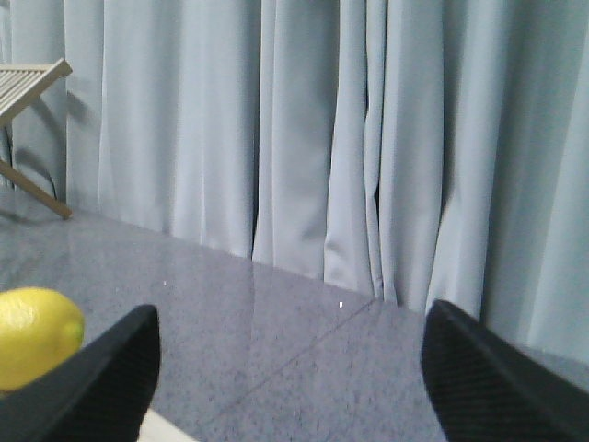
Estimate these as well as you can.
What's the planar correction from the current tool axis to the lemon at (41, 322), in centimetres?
left 16.3 centimetres, then down 9.8 centimetres
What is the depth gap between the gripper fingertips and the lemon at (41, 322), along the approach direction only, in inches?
~6.0 inches
